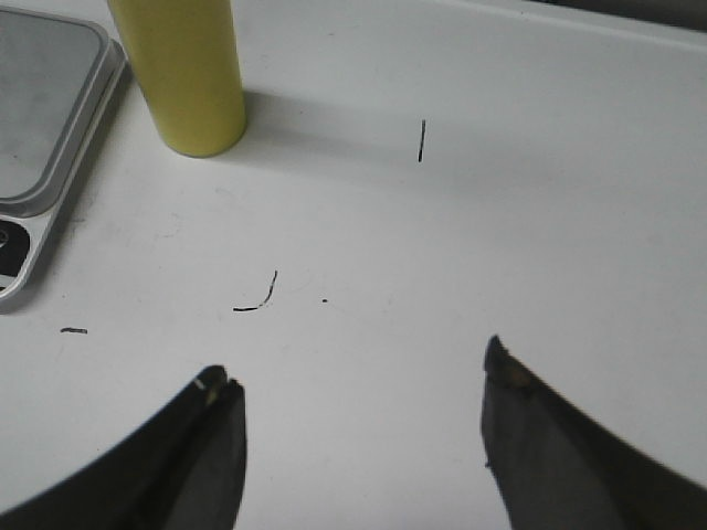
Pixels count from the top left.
(1) If a pan meant to centre the scale near column 62, row 65 went the right way but far too far, which edge of the view would the scale near column 62, row 65 drift toward, right or left?
Solution: Right
(2) With pixel x increasing to the right, is the image centre's x minus the scale near column 62, row 65's x-coordinate positive or negative?
Solution: Positive
